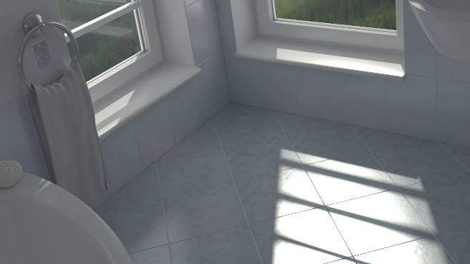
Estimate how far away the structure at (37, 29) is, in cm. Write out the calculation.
Edge pixels: (33, 11), (33, 91)
Actual size ≈ 31.3 cm
Size in the image = 91 − 11 = 80 px
Focal length ≈ 640 px
Distance from the camera = focal length × actual size ÷ size in the image = 640 × 31.3 ÷ 80 = 250.4 cm
